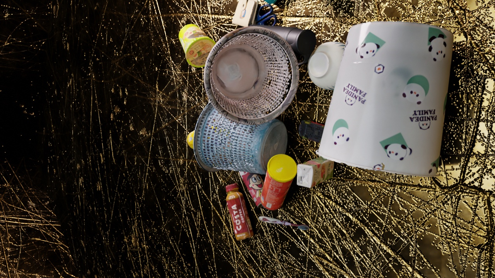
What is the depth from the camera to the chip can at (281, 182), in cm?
92.6
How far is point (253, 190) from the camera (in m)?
1.042
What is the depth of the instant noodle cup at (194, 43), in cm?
119.5
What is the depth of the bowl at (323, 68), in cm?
84.8
